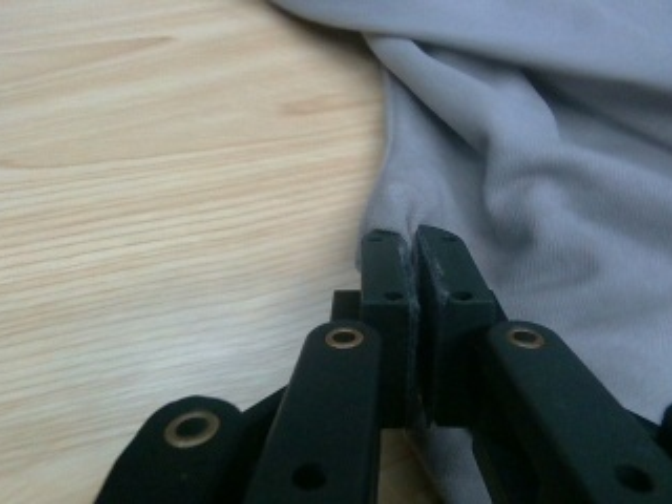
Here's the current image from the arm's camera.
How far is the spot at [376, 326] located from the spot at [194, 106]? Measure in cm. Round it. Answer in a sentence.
It comes to 12 cm.
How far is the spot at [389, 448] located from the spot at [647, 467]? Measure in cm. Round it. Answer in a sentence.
It comes to 5 cm.
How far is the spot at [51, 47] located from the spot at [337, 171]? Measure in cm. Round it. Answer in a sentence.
It comes to 13 cm.
